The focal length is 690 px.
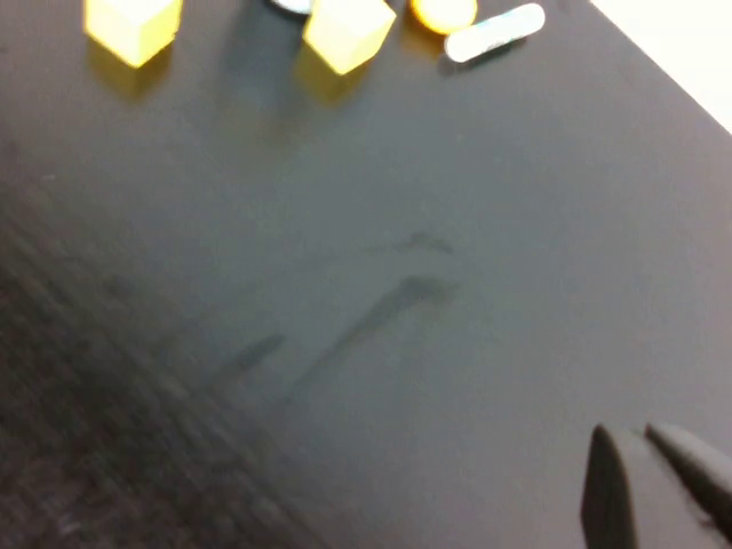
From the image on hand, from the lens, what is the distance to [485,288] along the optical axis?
0.393 meters

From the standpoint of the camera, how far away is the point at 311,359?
337mm

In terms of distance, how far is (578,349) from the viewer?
400 mm

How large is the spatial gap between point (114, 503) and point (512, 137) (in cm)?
31.7

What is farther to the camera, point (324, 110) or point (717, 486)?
point (324, 110)

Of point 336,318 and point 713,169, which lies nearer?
point 336,318

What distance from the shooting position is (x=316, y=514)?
1.013 ft

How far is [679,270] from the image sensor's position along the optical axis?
1.502 feet

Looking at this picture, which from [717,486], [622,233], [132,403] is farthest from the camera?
[622,233]

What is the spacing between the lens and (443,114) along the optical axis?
434mm

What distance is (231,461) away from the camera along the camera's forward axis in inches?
11.99

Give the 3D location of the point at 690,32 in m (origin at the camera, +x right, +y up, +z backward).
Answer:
(0.274, 0.206, -0.574)

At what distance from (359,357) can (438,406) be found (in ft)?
0.157

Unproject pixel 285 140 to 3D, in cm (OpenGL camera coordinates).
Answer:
(-4.0, 7.9, -38.4)

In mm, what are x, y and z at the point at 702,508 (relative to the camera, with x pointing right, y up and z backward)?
(44, -29, -89)

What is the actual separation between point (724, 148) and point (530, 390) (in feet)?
0.947

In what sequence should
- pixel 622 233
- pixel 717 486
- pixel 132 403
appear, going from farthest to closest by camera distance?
pixel 622 233 → pixel 132 403 → pixel 717 486

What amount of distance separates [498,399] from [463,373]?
2.3 cm

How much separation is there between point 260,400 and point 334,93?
19.2 centimetres

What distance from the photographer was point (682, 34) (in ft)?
1.896

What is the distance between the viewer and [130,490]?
0.285m

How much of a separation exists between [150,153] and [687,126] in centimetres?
39.6
